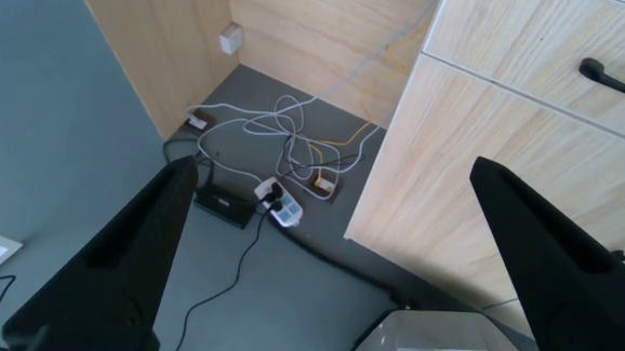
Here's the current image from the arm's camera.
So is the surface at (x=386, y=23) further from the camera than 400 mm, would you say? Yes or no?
Yes.
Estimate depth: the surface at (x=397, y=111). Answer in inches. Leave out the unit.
22.8
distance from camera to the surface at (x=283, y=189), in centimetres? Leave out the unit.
113.8
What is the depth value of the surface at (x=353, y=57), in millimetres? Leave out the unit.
1100
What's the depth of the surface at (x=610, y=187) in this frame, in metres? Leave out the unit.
0.496
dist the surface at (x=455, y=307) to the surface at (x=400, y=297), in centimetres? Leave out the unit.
15.7
